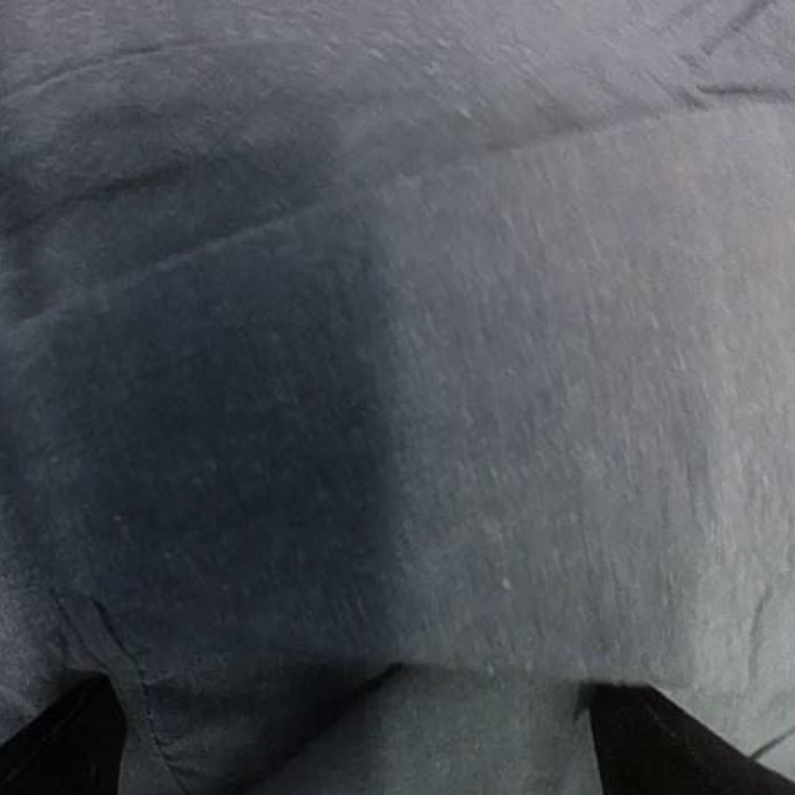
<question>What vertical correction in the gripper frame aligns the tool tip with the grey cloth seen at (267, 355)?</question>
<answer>0.061 metres up</answer>
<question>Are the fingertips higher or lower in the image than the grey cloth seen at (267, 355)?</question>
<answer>Lower</answer>
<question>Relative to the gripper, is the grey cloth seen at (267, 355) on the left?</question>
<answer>Yes</answer>
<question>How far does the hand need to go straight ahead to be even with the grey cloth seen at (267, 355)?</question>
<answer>0.017 metres</answer>
